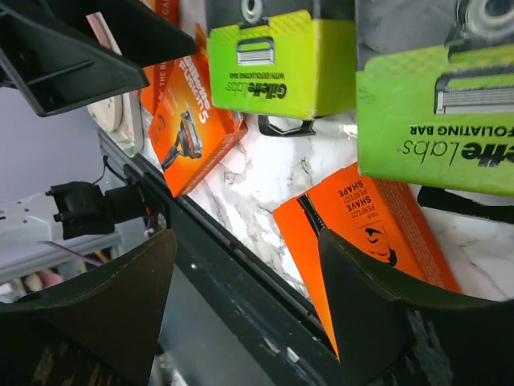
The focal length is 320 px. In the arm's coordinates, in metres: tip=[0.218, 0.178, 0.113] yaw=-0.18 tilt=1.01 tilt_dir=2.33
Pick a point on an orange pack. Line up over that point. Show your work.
Orange pack: pixel (375, 213)
Going straight down, the gripper lands at: (344, 200)
Error right in the image ≈ 0.021 m
Error up in the image ≈ -0.001 m
Image right, in the arm's axes = (cos(yaw), sin(yaw)) = (cos(-0.18), sin(-0.18)) = (0.984, -0.179)
Image up, in the arm's axes = (-sin(yaw), cos(yaw)) = (0.179, 0.984)
Move = error right * image right + error up * image up = 0.021 * (0.984, -0.179) + (-0.001) * (0.179, 0.984) = (0.020, -0.005) m
Goal = tip + move = (0.218, 0.178) + (0.020, -0.005) = (0.238, 0.173) m
Distance to move = sqrt(0.020^2 + (-0.005)^2) = 0.021 m
Lined up already (within 0.02 m)? 0.021 >= 0.02, so no
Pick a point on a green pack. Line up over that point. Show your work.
Green pack: pixel (436, 58)
Going straight down, the gripper lands at: (344, 200)
Error right in the image ≈ 0.055 m
Error up in the image ≈ 0.076 m
Image right, in the arm's axes = (cos(yaw), sin(yaw)) = (cos(-0.18), sin(-0.18)) = (0.984, -0.179)
Image up, in the arm's axes = (-sin(yaw), cos(yaw)) = (0.179, 0.984)
Move = error right * image right + error up * image up = 0.055 * (0.984, -0.179) + 0.076 * (0.179, 0.984) = (0.068, 0.065) m
Goal = tip + move = (0.218, 0.178) + (0.068, 0.065) = (0.286, 0.243) m
Distance to move = sqrt(0.068^2 + 0.065^2) = 0.094 m
Lined up already (within 0.02 m)? 0.094 >= 0.02, so no
